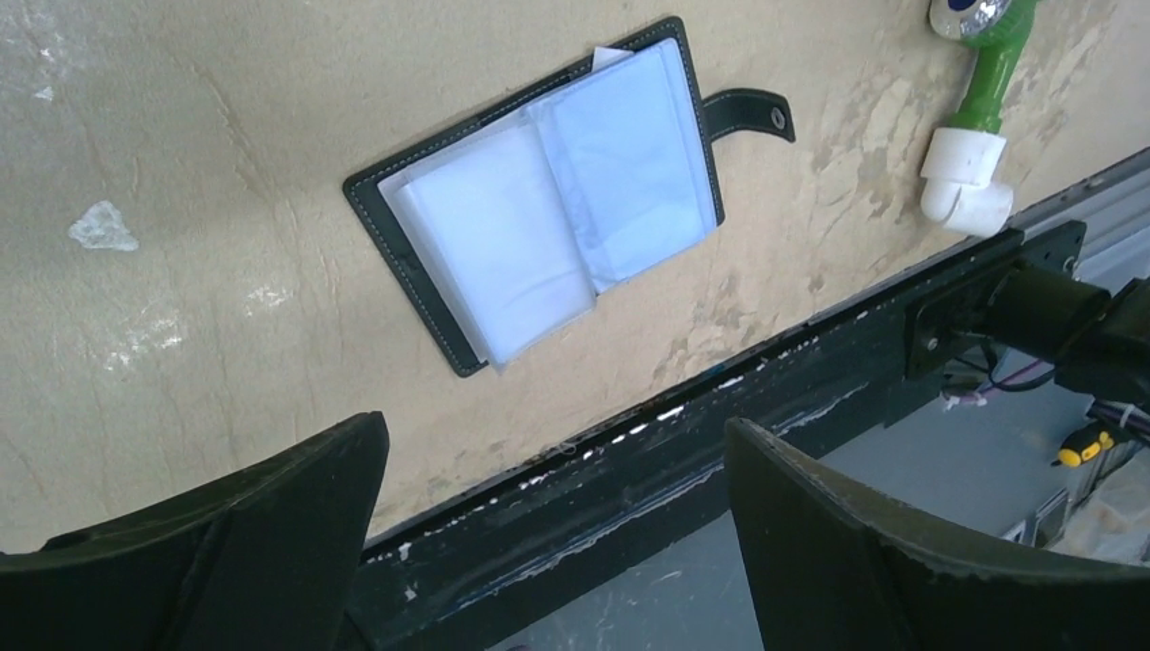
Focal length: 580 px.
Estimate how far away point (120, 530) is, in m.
0.074
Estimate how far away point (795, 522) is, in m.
0.099
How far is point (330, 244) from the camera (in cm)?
22.6
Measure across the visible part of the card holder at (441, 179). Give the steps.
Physical size ≈ 15.4 cm
Opposite edges: (402, 284), (701, 100)
Apparent size = √((701 − 402)² + (284 − 100)²) = 351 px
